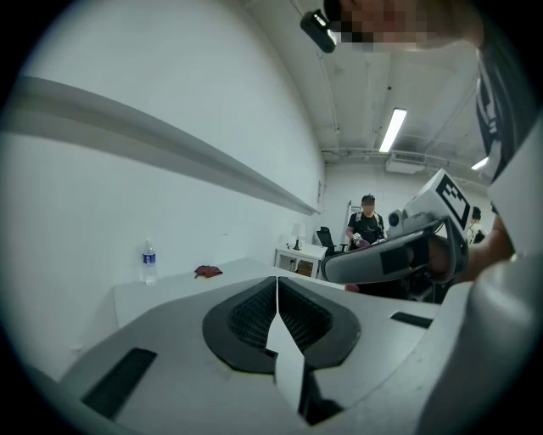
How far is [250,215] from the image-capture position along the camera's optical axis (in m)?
1.103

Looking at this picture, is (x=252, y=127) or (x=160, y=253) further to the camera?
(x=252, y=127)

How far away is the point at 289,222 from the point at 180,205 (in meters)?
1.551

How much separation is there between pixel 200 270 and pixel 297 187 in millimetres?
1404

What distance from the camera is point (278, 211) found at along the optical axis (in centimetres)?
156.7

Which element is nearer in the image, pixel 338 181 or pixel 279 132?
pixel 279 132

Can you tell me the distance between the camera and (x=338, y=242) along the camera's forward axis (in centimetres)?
344.8

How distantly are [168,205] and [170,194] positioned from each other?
0.055m

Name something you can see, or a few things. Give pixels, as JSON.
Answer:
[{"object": "person", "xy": [366, 223]}]

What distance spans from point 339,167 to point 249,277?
13.355 feet

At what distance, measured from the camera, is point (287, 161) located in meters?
1.278

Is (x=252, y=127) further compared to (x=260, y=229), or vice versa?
(x=260, y=229)

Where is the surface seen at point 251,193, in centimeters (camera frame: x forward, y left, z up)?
(106.8, 17.9, 19.5)

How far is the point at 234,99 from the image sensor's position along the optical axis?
0.575m

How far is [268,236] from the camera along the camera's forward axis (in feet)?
4.679

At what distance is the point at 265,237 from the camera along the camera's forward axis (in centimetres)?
137.7

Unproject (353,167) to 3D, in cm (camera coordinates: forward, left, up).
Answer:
(339.0, -245.5, 147.6)

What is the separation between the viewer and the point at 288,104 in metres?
1.183
